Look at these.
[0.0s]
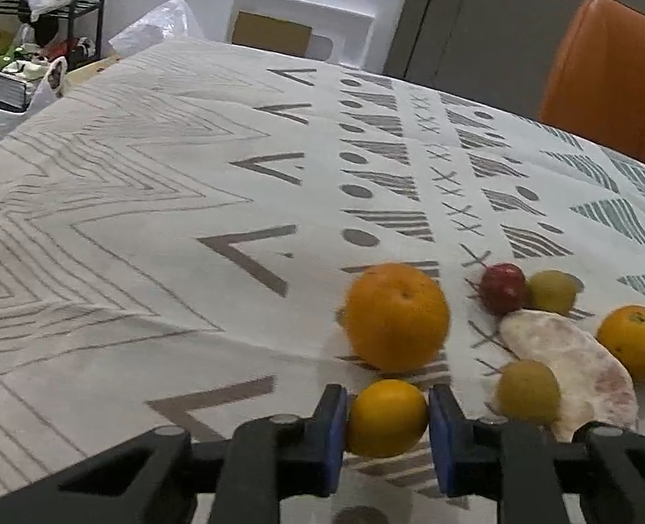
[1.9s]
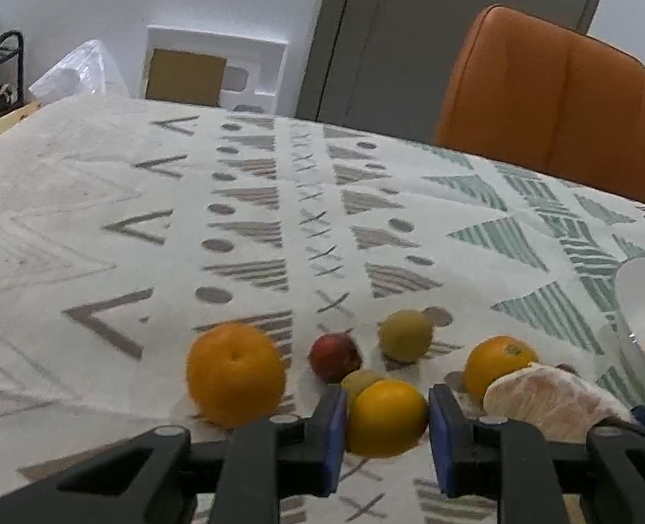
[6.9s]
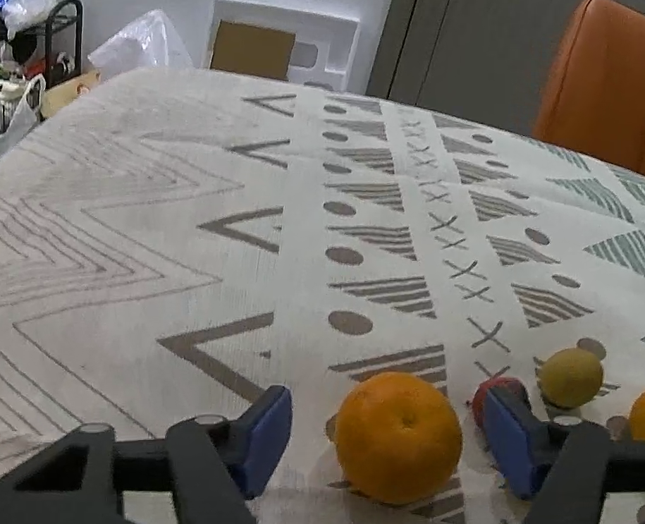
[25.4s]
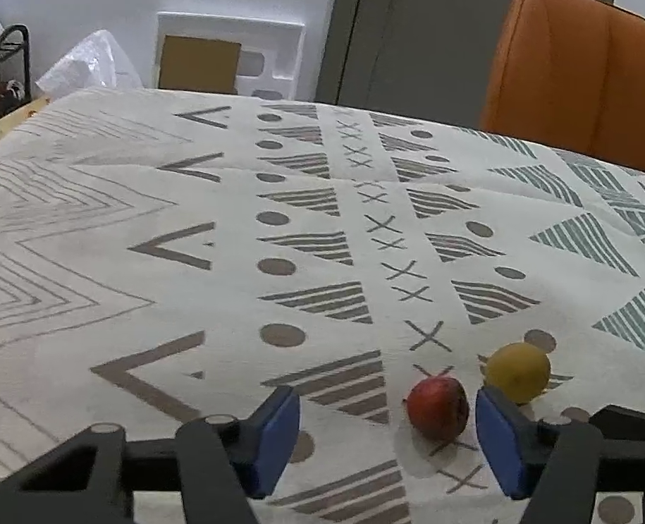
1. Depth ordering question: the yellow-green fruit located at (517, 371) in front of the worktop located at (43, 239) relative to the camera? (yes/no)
yes
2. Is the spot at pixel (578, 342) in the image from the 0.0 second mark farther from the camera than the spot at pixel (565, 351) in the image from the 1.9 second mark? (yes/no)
no
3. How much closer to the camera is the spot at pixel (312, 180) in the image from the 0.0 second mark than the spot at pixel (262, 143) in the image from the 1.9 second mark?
14.4cm
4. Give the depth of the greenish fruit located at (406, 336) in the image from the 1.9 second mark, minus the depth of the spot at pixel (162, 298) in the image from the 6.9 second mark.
4.0cm
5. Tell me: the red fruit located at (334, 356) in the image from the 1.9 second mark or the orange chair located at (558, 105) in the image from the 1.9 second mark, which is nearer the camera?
the red fruit
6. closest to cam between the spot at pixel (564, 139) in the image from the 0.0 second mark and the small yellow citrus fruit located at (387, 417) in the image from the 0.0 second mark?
the small yellow citrus fruit located at (387, 417) in the image from the 0.0 second mark
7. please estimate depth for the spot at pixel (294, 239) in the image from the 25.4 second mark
approx. 27.5cm
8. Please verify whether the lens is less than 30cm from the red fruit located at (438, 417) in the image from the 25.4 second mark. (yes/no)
yes
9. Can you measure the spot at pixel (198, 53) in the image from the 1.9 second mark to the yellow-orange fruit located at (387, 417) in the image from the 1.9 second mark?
approx. 161.4cm
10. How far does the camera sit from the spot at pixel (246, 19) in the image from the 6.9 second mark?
approx. 147.8cm
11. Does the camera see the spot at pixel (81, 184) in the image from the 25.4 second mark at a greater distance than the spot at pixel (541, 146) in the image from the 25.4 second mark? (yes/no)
no
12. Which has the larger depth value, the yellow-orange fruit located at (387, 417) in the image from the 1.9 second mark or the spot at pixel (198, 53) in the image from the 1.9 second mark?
the spot at pixel (198, 53) in the image from the 1.9 second mark
